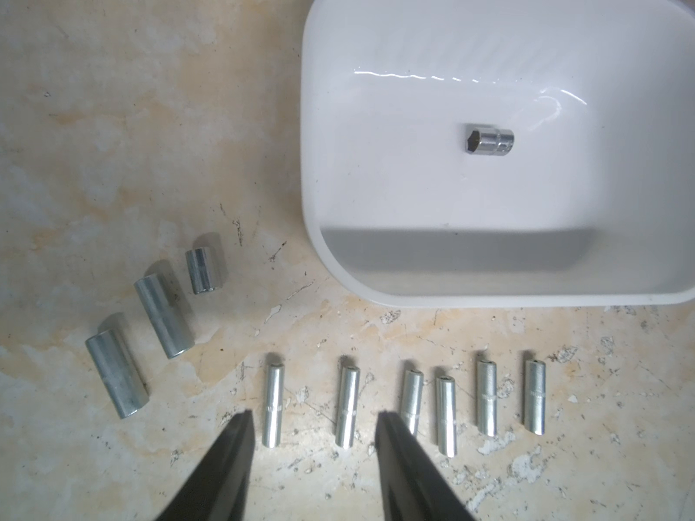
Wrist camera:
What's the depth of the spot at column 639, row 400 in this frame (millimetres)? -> It's 246 millimetres away.
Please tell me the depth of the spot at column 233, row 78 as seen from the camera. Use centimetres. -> Approximately 19 centimetres.
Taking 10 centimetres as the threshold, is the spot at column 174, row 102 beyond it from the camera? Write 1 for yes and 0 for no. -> 1
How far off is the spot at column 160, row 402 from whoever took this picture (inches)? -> The depth is 7 inches.
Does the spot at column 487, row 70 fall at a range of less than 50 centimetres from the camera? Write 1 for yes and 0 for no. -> 1
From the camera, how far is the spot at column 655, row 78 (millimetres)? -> Approximately 209 millimetres.
